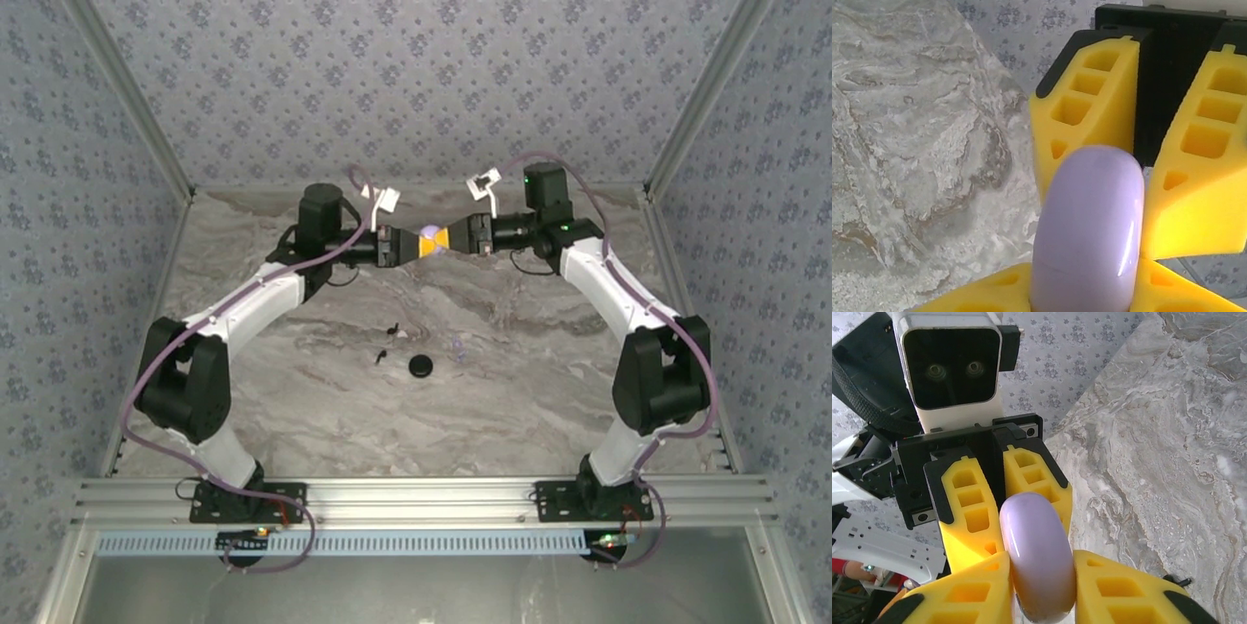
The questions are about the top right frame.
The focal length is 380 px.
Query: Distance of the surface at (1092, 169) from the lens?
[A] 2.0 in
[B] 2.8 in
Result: [B] 2.8 in
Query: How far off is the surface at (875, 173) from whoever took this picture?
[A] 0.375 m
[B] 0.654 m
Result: [A] 0.375 m
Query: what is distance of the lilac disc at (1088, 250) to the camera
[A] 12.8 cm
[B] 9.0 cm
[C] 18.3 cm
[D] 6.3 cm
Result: [D] 6.3 cm
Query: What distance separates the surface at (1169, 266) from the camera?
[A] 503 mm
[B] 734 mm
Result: [B] 734 mm
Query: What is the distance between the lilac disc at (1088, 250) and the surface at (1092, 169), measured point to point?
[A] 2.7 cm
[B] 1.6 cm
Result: [B] 1.6 cm
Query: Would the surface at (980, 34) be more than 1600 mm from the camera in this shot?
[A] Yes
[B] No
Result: [B] No
